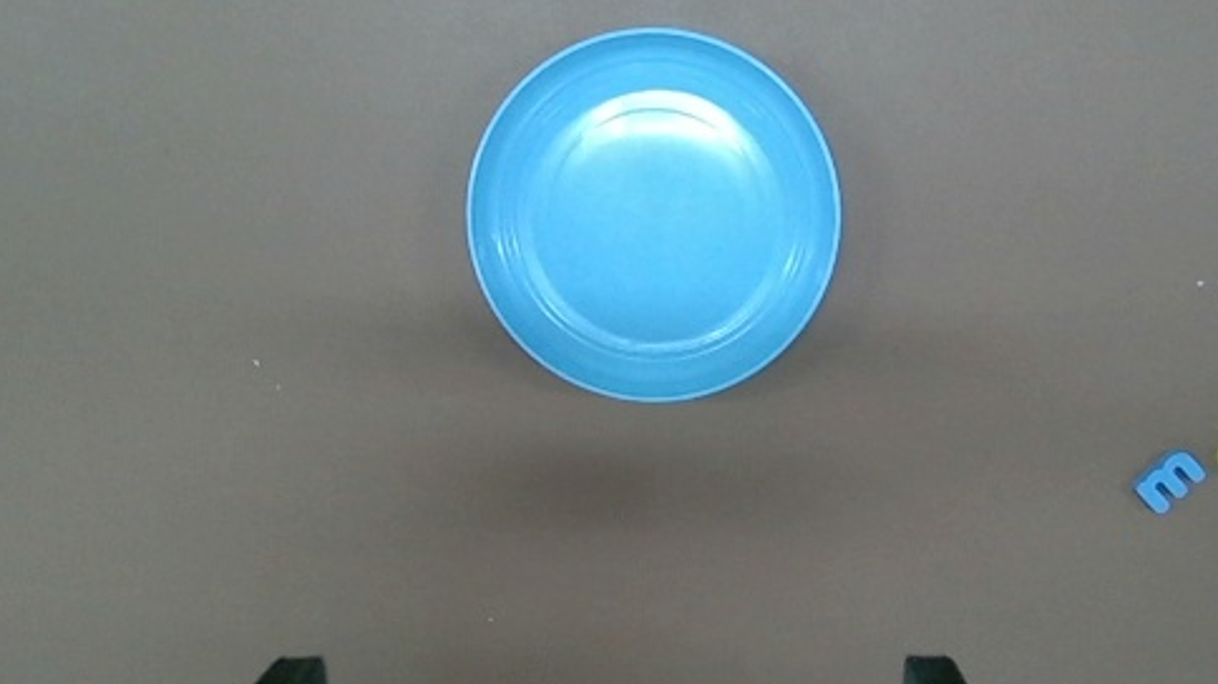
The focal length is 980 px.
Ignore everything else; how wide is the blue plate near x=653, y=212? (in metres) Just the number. 0.196
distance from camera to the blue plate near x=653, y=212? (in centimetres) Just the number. 53.2
